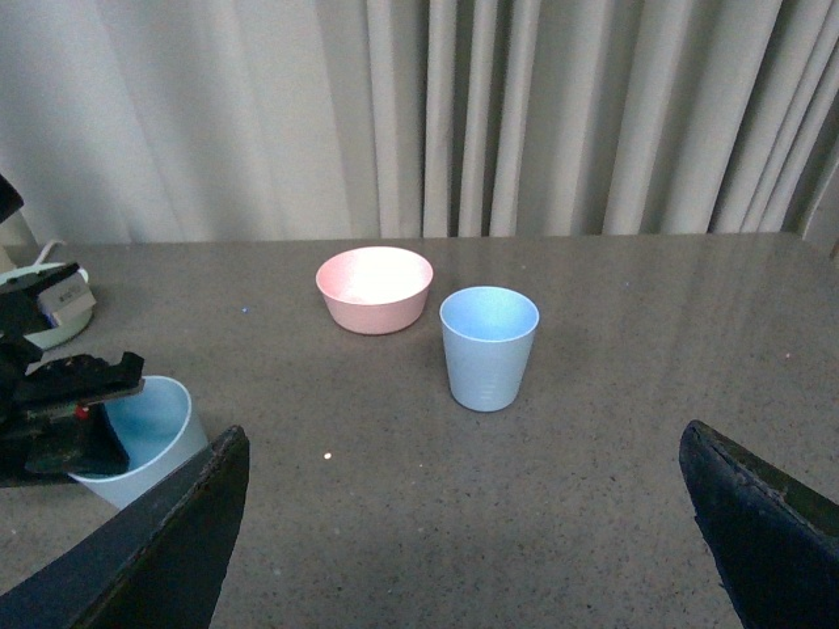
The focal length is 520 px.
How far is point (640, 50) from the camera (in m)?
0.598
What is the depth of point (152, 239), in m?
0.727
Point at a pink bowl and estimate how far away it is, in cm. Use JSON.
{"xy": [374, 287], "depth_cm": 59.4}
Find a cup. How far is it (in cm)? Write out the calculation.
Pixel: (490, 321)
Edge pixels: (489, 287), (489, 410)
Size in the image = 410 − 287 = 123 px
True size ≈ 10.2 cm
Distance = focal length × true size / size in the image = 520 × 10.2 / 123 = 43.1 cm
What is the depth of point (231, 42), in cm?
57.4
